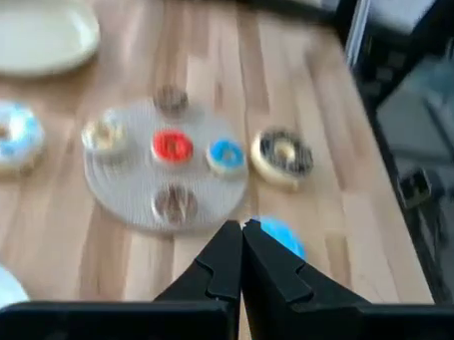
| real distance the red mini donut at (171, 143) to the plate at (16, 38) | 10.9 inches |
| depth to the plate at (16, 38) | 17.6 inches |
| the blue-iced donut at (225, 154) camera range | 16.0 inches |
| breadth of the blue-iced donut at (225, 154) | 1.9 inches |
